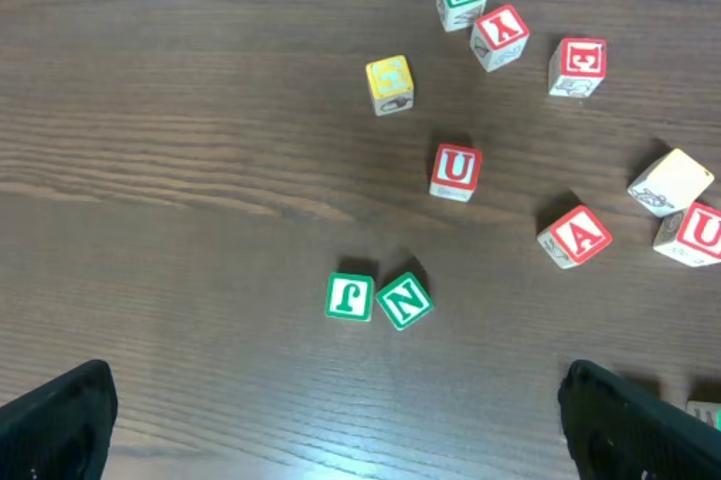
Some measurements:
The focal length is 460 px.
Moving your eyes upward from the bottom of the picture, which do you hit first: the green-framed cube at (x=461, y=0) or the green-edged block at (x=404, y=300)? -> The green-edged block.
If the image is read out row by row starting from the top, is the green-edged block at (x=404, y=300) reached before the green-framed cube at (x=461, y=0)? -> No.
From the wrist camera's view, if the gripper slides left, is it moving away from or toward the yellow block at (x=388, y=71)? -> Away from.
